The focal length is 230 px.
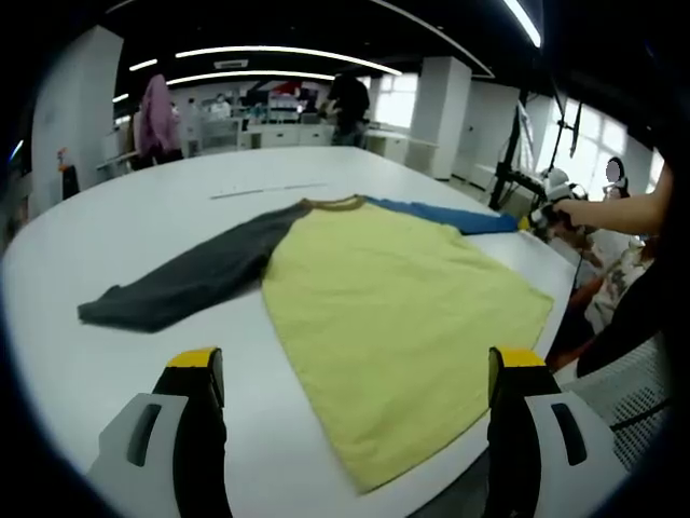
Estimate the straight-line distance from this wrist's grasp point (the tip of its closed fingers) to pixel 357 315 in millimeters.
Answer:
102

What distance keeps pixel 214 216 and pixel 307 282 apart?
0.254 meters

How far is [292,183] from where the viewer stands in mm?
541

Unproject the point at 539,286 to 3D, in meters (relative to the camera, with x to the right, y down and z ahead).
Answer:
(0.333, 0.057, 0.310)

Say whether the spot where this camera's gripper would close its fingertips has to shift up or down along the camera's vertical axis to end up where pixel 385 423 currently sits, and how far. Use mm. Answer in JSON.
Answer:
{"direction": "down", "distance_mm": 75}

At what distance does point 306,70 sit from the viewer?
4537 mm

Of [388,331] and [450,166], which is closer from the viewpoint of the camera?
[388,331]

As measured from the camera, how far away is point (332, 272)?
10.86 inches

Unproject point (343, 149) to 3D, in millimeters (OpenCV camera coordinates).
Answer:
(-56, -532, 1073)

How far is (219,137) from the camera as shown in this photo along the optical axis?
1725mm

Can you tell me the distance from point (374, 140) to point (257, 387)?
324.0 centimetres

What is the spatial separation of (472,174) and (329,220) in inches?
191.97

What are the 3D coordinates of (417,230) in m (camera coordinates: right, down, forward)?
(0.113, -0.044, 0.399)

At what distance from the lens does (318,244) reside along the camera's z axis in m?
0.321

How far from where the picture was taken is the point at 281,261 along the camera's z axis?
10.97 inches

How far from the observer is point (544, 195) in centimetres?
55.9

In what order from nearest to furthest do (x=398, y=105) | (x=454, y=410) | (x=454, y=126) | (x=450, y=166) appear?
(x=454, y=410), (x=454, y=126), (x=450, y=166), (x=398, y=105)

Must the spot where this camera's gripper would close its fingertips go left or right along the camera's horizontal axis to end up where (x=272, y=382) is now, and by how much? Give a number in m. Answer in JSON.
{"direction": "left", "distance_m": 0.063}

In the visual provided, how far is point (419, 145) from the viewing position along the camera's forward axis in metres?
3.487

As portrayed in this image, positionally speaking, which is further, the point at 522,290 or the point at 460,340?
the point at 522,290

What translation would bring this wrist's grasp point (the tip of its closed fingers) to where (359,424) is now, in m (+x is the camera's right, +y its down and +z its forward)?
(0.006, 0.073, 0.010)

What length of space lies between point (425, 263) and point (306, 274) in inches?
6.52

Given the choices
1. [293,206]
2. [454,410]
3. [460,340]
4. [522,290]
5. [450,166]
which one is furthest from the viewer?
[450,166]

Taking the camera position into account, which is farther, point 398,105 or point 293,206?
point 398,105

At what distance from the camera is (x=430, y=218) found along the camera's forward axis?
457 millimetres

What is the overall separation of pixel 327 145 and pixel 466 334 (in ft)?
8.592

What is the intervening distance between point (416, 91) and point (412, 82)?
2.454 feet
